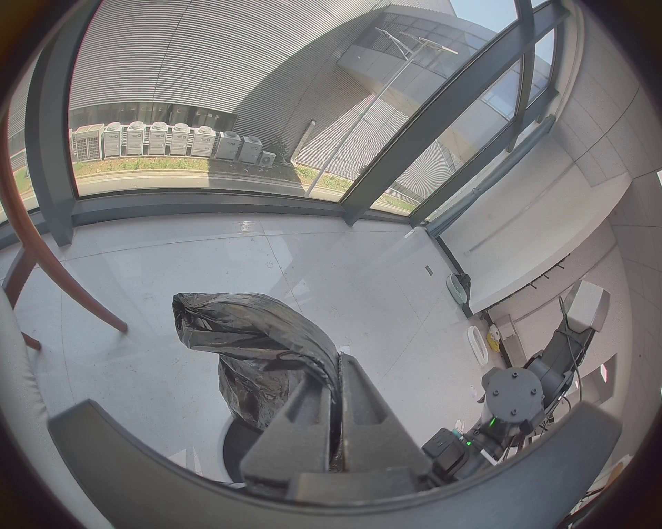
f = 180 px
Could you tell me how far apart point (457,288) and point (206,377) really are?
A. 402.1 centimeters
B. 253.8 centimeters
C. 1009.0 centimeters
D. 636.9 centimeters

B.

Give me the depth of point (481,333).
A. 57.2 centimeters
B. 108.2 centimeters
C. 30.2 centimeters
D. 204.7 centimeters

D.

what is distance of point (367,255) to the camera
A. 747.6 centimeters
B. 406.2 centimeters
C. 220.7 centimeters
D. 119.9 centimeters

D.

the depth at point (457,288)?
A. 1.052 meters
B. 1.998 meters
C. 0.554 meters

B.

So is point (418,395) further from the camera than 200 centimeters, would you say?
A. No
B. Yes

A.

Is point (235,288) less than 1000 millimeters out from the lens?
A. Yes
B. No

A.

